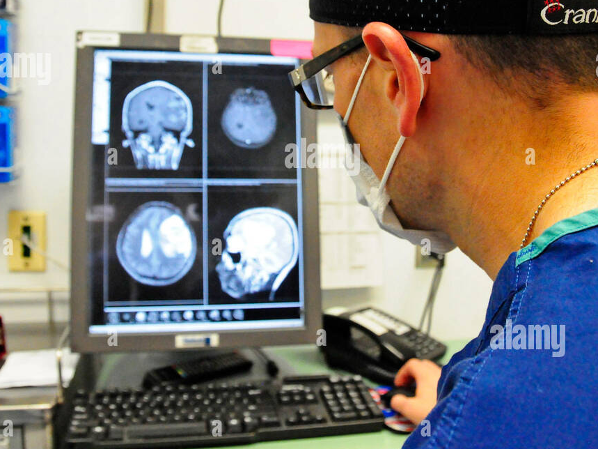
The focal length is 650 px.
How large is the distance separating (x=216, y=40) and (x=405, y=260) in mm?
754

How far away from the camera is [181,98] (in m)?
1.35

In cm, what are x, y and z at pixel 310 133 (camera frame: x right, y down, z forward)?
(3, -20, 140)

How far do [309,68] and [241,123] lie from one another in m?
0.51

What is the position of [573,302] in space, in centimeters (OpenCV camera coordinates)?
(23, 7, 55)

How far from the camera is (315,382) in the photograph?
127cm

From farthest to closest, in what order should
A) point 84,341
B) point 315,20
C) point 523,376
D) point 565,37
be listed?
point 84,341 → point 315,20 → point 565,37 → point 523,376

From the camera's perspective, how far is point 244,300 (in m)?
1.35

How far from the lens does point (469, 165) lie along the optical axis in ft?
2.46

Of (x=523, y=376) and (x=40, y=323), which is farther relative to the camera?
(x=40, y=323)

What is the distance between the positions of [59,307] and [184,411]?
2.09 feet

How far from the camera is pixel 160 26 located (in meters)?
1.53

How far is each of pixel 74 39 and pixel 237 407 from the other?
3.09 ft

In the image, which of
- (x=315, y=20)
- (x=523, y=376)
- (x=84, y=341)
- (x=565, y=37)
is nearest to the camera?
(x=523, y=376)

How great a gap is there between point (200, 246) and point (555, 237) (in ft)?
2.83

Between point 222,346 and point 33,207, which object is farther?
point 33,207

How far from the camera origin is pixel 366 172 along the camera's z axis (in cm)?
92

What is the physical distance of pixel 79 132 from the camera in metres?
1.32

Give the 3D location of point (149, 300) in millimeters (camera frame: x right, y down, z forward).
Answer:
(-300, 152, 1324)

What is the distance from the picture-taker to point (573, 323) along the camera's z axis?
0.53 metres

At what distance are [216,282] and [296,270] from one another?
17 centimetres

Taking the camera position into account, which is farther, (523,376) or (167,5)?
(167,5)

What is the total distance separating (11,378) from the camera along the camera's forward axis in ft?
3.84
